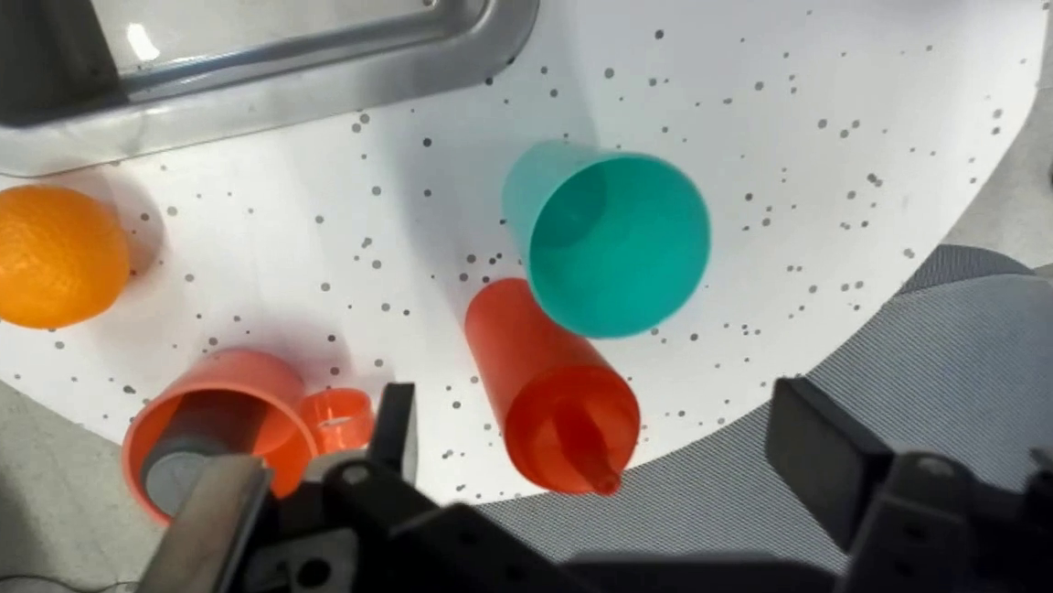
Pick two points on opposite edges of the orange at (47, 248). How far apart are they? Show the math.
Physical size ≈ 4.0 cm
Endpoints: (47, 185), (47, 329)
Apparent size = 329 - 185 = 144 px
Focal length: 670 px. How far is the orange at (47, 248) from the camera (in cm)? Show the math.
Distance = focal length × physical size / apparent size = 670 × 4.0 / 144 = 18.6 cm
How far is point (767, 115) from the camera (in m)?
0.218
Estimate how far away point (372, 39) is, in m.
0.219
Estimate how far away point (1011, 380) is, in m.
0.409
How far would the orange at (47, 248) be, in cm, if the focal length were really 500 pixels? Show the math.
Distance = focal length × physical size / apparent size = 500 × 4.0 / 144 = 13.9 cm
